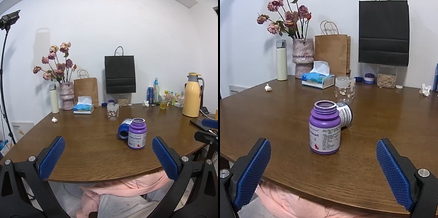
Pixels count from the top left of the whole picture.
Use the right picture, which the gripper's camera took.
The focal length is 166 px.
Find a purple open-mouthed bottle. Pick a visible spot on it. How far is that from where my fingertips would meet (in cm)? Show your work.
Where the fingertips would meet: pixel (325, 140), depth ≈ 12.9 cm
Purple open-mouthed bottle: pixel (325, 130), depth ≈ 29.9 cm
Ahead = object depth - fingertip depth = 29.9 - 12.9 = 17.0 cm
Right of the fingertips ≈ 0.2 cm
Down from the fingertips ≈ 3.1 cm
Straight-line distance = sqrt(ahead^2 + right^2 + down^2) = sqrt(17.0^2 + 0.2^2 + 3.1^2) = 17.3 cm
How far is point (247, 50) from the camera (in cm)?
122.4
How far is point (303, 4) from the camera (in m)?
0.942
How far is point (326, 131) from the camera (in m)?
0.300
